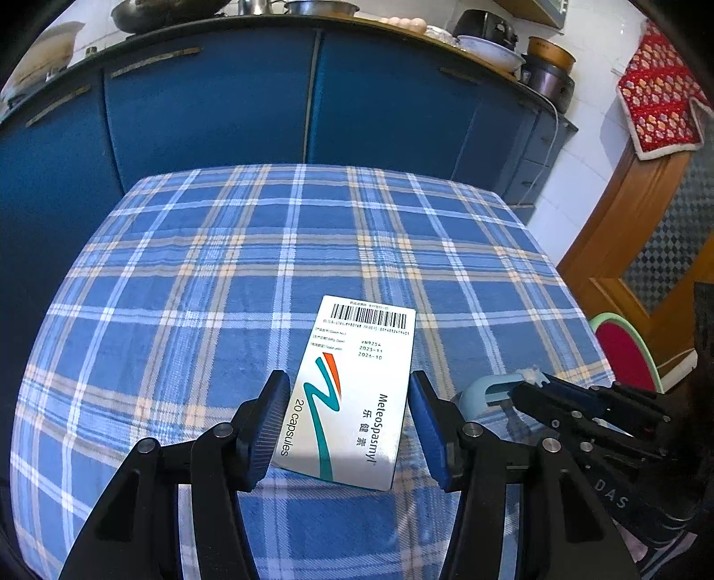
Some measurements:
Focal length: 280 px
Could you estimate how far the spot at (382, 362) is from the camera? 0.119 m.
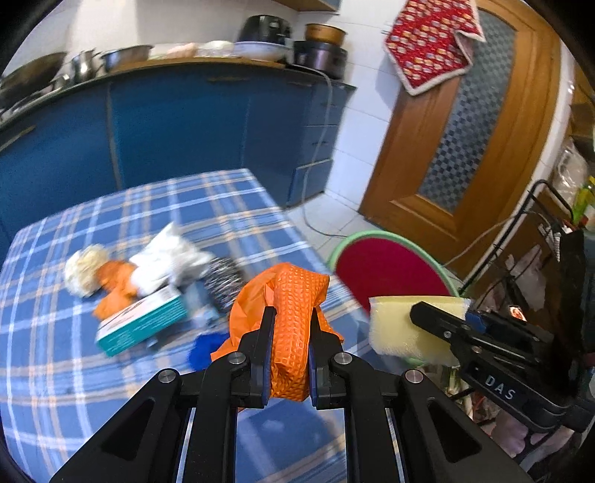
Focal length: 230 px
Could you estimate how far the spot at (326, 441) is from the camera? 0.141 m.
